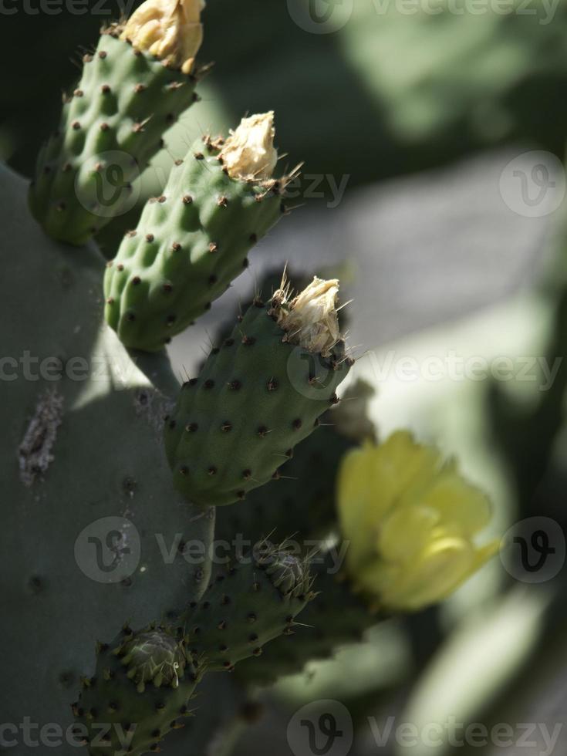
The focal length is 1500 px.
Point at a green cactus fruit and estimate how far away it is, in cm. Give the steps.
Pixel: (192, 240)
Endpoints: (123, 342), (271, 115)
Size in pixels = √((271 − 123)² + (342 − 115)²) = 271 px
Physical size ≈ 8.3 cm
Distance = focal length × physical size / size in pixels = 1500 × 8.3 / 271 = 45.9 cm
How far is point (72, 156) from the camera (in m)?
0.490
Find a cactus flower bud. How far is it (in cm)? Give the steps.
Pixel: (409, 522)
Endpoints: (381, 445), (437, 601)
Size in pixels = √((437 − 381)² + (601 − 445)²) = 166 px
Physical size ≈ 6.0 cm
Distance = focal length × physical size / size in pixels = 1500 × 6.0 / 166 = 54.2 cm
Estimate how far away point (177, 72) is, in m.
0.478
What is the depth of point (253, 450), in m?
0.432
